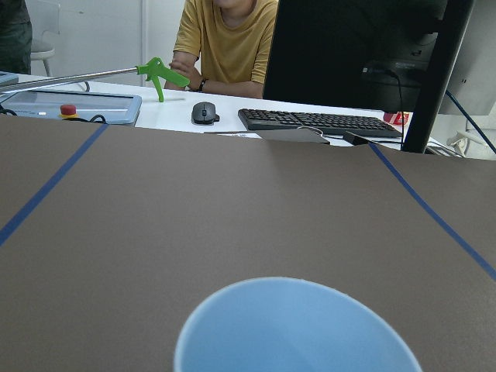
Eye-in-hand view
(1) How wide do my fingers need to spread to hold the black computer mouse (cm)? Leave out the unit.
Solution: 6.0
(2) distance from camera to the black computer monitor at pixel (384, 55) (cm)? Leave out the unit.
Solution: 62.4
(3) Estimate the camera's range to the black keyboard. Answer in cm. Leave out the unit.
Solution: 90.8
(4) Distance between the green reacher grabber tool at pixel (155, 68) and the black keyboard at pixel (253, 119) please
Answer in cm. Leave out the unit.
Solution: 30.8
